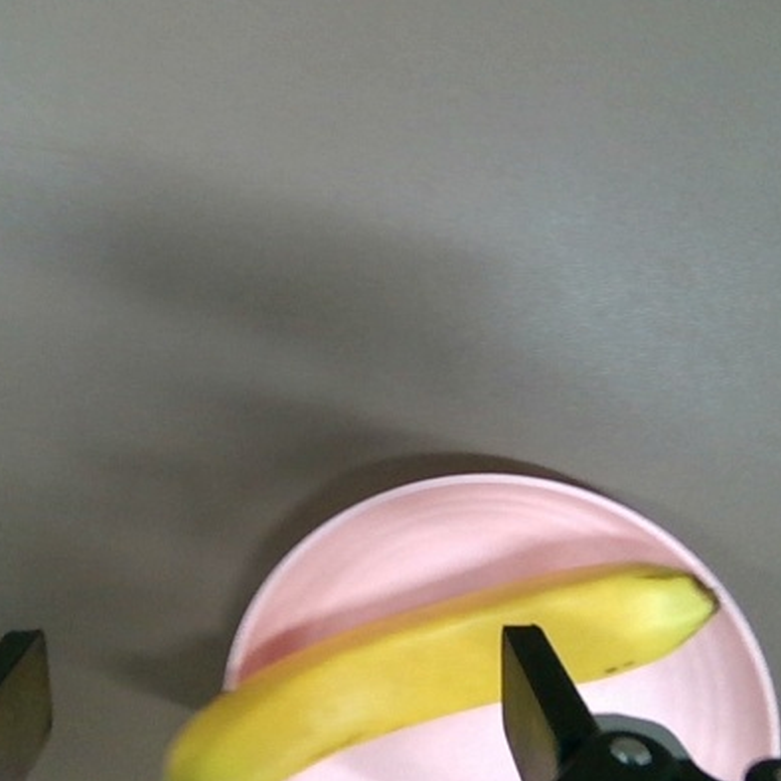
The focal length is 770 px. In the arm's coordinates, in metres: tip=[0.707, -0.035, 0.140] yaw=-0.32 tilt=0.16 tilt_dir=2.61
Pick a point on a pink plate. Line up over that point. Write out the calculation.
Pink plate: at (434, 539)
Where the gripper would land: (353, 484)
Error right in the picture ≈ 0.031 m
Error up in the picture ≈ -0.018 m
Picture right, in the arm's axes = (cos(yaw), sin(yaw)) = (cos(-0.32), sin(-0.32)) = (0.949, -0.315)
Picture up, in the arm's axes = (-sin(yaw), cos(yaw)) = (0.315, 0.949)
Move = error right × picture right + error up × picture up = 0.031 × (0.949, -0.315) + (-0.018) × (0.315, 0.949) = (0.024, -0.027) m
New position = tip + move = (0.707, -0.035) + (0.024, -0.027) = (0.731, -0.062) m
Length of the move = √(0.024² + (-0.027)²) = 0.036 m
Already lined up (within 0.02 m)? 0.036 ≥ 0.02, so no
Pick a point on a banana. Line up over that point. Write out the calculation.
Banana: at (416, 666)
Where the gripper would land: (353, 484)
Error right in the picture ≈ 0.026 m
Error up in the picture ≈ -0.053 m
Picture right, in the arm's axes = (cos(yaw), sin(yaw)) = (cos(-0.32), sin(-0.32)) = (0.949, -0.315)
Picture up, in the arm's axes = (-sin(yaw), cos(yaw)) = (0.315, 0.949)
Move = error right × picture right + error up × picture up = 0.026 × (0.949, -0.315) + (-0.053) × (0.315, 0.949) = (0.008, -0.058) m
New position = tip + move = (0.707, -0.035) + (0.008, -0.058) = (0.715, -0.093) m
Length of the move = √(0.008² + (-0.058)²) = 0.059 m
Already lined up (within 0.02 m)? 0.059 ≥ 0.02, so no
